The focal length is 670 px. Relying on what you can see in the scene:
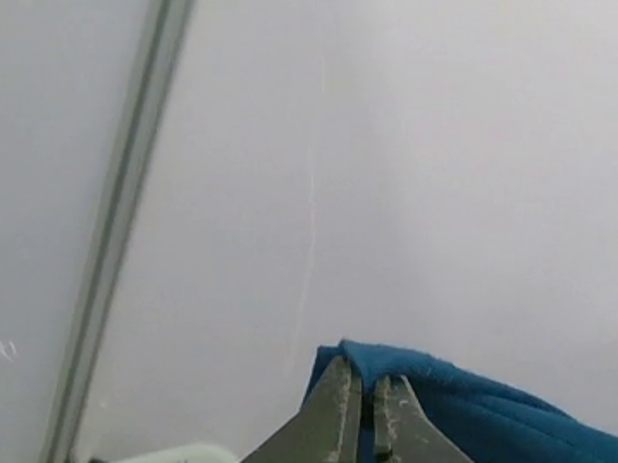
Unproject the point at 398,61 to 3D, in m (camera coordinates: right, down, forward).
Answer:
(0.089, -0.165, 0.665)

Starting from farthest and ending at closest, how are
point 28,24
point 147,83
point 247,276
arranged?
point 247,276, point 147,83, point 28,24

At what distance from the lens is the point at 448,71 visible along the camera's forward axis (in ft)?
2.161

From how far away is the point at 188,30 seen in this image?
0.692 m

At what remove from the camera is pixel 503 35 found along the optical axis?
0.639m

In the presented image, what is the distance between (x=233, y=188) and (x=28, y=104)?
0.239 meters

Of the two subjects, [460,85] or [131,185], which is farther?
[131,185]

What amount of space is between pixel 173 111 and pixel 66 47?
0.166 m

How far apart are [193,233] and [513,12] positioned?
401 mm

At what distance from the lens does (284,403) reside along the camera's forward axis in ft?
2.654

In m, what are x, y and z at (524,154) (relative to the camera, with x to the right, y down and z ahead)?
(0.218, -0.078, 0.668)

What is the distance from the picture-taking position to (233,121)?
0.713 m

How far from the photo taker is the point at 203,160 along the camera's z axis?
732 millimetres

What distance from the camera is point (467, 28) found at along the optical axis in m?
0.644

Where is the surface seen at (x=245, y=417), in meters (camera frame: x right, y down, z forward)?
(-0.078, 0.230, 0.825)

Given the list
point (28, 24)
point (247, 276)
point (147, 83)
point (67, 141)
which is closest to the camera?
point (28, 24)

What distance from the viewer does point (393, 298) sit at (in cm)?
74.2

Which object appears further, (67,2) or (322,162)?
(322,162)

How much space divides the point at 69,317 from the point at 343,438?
73.1 cm

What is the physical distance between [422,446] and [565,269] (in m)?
0.657

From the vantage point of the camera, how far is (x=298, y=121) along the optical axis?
2.297 ft

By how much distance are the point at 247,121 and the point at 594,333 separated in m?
0.440

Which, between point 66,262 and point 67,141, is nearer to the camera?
point 67,141
